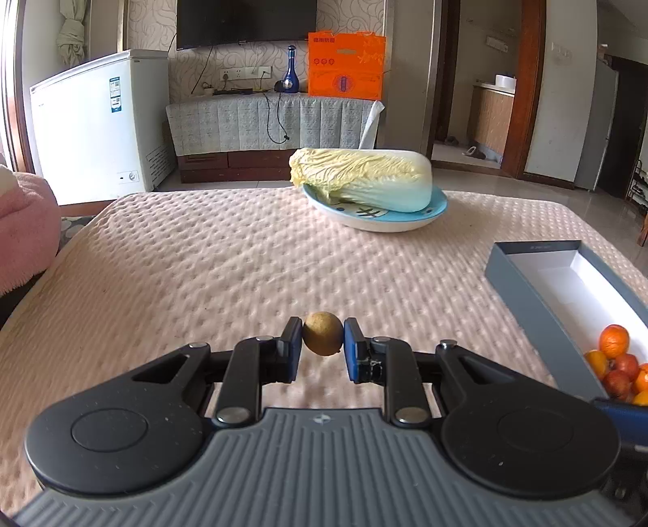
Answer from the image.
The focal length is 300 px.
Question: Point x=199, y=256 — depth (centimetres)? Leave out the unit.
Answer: 31.5

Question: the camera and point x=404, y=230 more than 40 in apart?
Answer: no

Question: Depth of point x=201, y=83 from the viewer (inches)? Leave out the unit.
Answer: 68.2

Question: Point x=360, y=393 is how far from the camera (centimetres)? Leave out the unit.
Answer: 19.3

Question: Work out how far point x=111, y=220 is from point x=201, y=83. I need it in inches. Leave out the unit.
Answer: 72.3

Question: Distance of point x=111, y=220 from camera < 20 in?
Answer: yes

